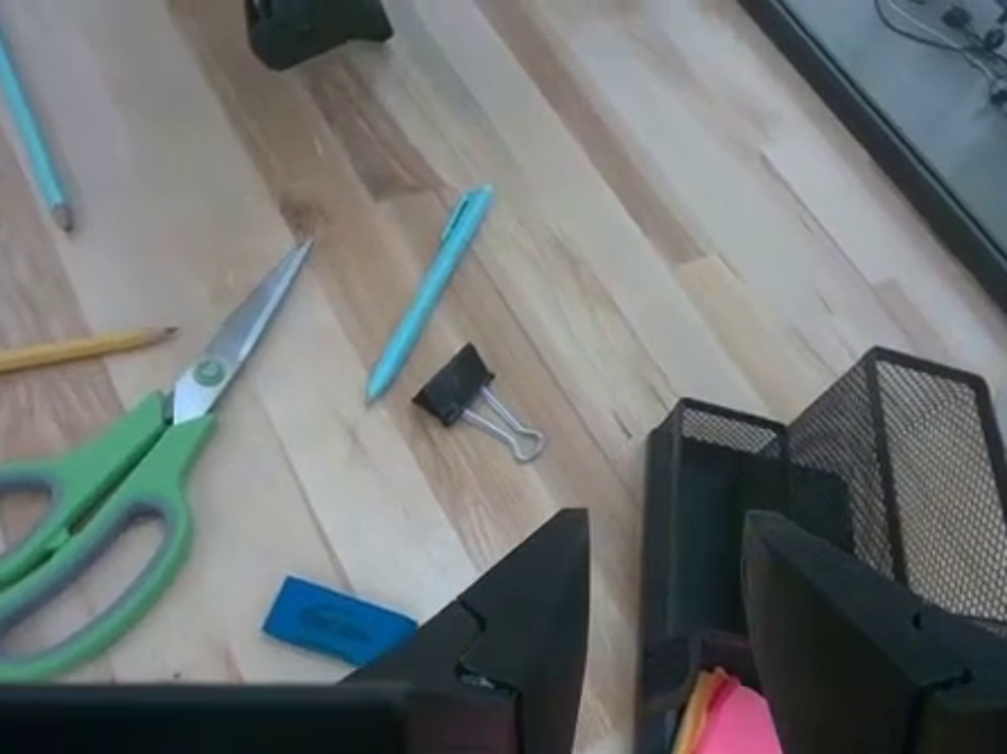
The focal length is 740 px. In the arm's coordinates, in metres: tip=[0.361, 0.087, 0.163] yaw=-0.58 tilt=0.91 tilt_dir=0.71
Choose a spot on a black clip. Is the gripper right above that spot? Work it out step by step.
Black clip: pixel (448, 396)
Going straight down, the gripper lands at: (456, 694)
Gap right in the image ~ -0.014 m
Gap up in the image ~ 0.119 m
Image right, in the arm's axes = (cos(yaw), sin(yaw)) = (cos(-0.58), sin(-0.58)) = (0.836, -0.548)
Image up, in the arm's axes = (-sin(yaw), cos(yaw)) = (0.548, 0.836)
Move = gap right * image right + gap up * image up = -0.014 * (0.836, -0.548) + 0.119 * (0.548, 0.836) = (0.054, 0.107) m
New position = tip + move = (0.361, 0.087) + (0.054, 0.107) = (0.415, 0.194) m
Length of the move = sqrt(0.054**2 + 0.107**2) = 0.120 m
Lined up (within 0.02 m)? 0.120 >= 0.02, so no
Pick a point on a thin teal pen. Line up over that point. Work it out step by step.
Thin teal pen: pixel (46, 172)
Going straight down, the gripper lands at: (456, 694)
Gap right in the image ~ -0.188 m
Gap up in the image ~ 0.195 m
Image right, in the arm's axes = (cos(yaw), sin(yaw)) = (cos(-0.58), sin(-0.58)) = (0.836, -0.548)
Image up, in the arm's axes = (-sin(yaw), cos(yaw)) = (0.548, 0.836)
Move = gap right * image right + gap up * image up = -0.188 * (0.836, -0.548) + 0.195 * (0.548, 0.836) = (-0.050, 0.266) m
New position = tip + move = (0.361, 0.087) + (-0.050, 0.266) = (0.311, 0.353) m
Length of the move = sqrt((-0.050)**2 + 0.266**2) = 0.271 m
Lined up before the move (within 0.02 m)? 0.271 >= 0.02, so no
